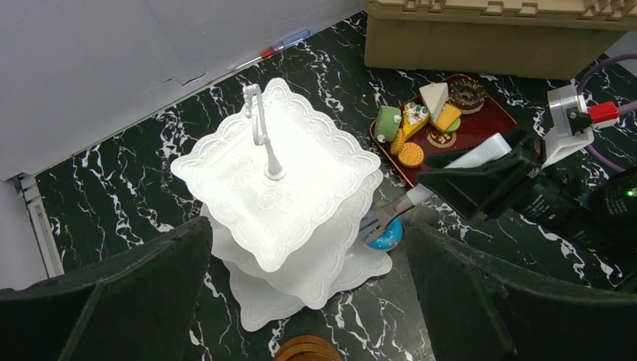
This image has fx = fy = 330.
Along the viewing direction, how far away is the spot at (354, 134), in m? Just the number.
0.618
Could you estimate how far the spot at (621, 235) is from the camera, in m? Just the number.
0.319
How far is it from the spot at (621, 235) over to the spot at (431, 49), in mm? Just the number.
419
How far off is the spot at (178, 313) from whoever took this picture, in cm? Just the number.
11.3
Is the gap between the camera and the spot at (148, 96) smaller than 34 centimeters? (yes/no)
No
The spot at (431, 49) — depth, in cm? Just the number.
59.8
